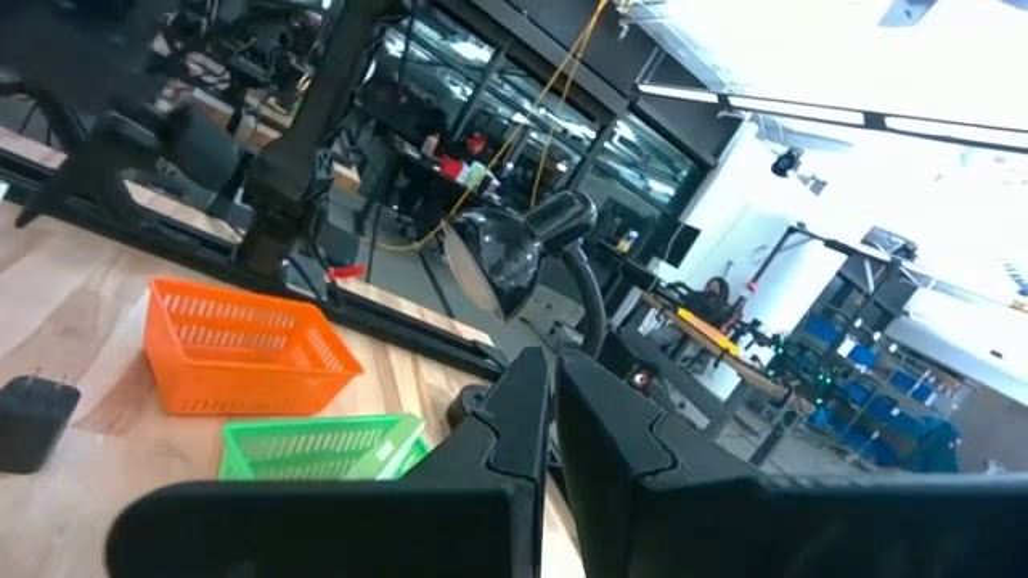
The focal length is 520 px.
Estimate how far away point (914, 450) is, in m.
3.860
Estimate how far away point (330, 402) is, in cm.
46.7
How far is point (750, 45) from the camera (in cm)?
335.6
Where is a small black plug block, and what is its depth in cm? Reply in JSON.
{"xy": [32, 421], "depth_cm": 27.3}
